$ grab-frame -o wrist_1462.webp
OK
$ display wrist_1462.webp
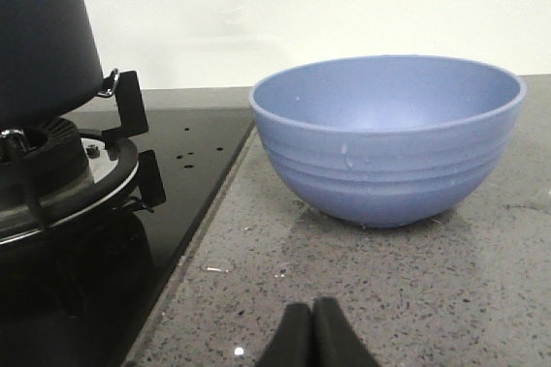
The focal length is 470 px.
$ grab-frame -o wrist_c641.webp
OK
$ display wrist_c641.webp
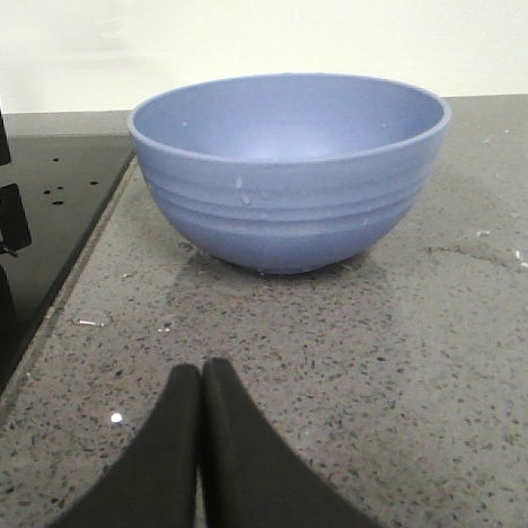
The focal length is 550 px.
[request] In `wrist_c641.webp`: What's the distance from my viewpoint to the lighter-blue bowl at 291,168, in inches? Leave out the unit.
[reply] 7.9
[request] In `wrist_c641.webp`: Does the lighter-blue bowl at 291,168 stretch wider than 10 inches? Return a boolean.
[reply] false
